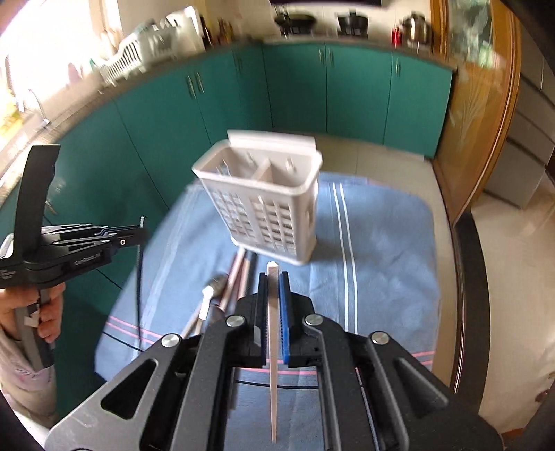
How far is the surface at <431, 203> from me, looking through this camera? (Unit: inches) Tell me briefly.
The surface at <431, 203> appears at a camera distance of 39.9 in.
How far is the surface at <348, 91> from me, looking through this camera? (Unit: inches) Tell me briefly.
The surface at <348, 91> appears at a camera distance of 43.4 in.
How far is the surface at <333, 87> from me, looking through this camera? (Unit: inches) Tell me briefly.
The surface at <333, 87> appears at a camera distance of 44.0 in.
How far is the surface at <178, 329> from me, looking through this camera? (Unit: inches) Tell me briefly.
The surface at <178, 329> appears at a camera distance of 10.8 in.
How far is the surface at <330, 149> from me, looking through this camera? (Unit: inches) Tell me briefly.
The surface at <330, 149> appears at a camera distance of 54.3 in.
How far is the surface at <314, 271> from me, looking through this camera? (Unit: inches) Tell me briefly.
The surface at <314, 271> appears at a camera distance of 12.5 in.
